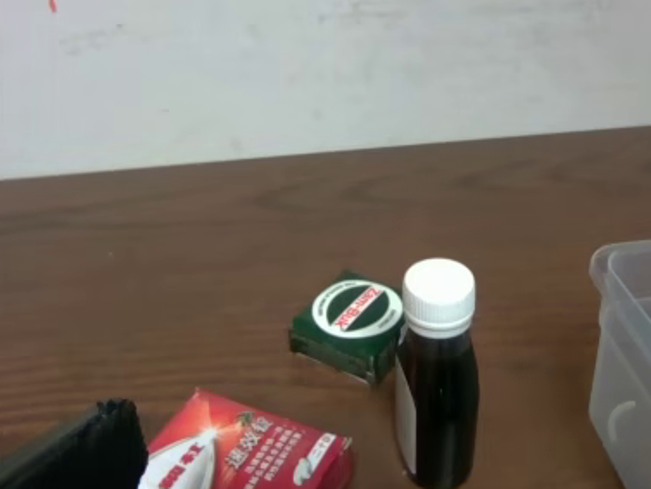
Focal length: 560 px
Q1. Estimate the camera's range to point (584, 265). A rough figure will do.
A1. About 41 cm from the camera.

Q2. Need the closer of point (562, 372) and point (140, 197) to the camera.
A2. Point (562, 372), it seems.

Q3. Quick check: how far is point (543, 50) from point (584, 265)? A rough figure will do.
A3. About 26 cm, straight-line.

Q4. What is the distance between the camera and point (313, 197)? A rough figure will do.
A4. Roughly 54 cm.

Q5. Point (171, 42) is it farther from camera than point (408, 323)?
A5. yes

